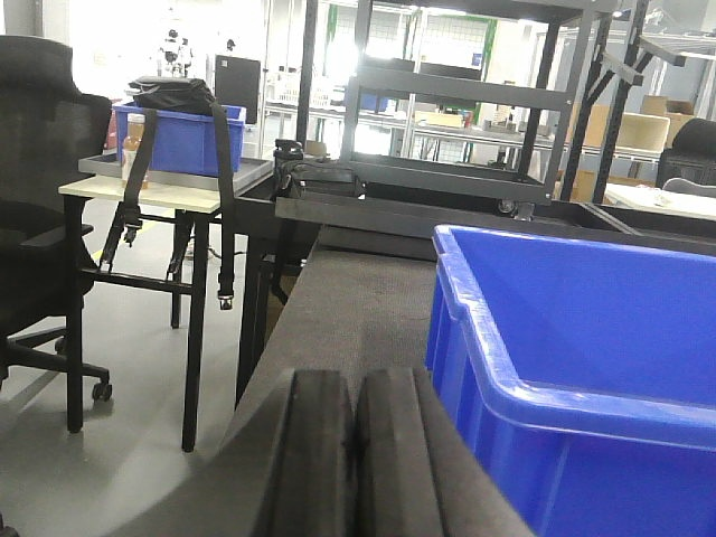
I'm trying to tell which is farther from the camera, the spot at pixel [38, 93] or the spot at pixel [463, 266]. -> spot at pixel [38, 93]
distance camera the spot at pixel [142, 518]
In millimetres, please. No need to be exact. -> 65
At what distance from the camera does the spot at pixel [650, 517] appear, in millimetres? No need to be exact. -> 302
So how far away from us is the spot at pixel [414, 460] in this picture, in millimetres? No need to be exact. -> 81
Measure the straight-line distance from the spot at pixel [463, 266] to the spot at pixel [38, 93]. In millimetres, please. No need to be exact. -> 1585
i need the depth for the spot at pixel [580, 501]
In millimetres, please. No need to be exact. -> 303
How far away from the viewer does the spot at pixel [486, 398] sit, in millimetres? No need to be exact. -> 294
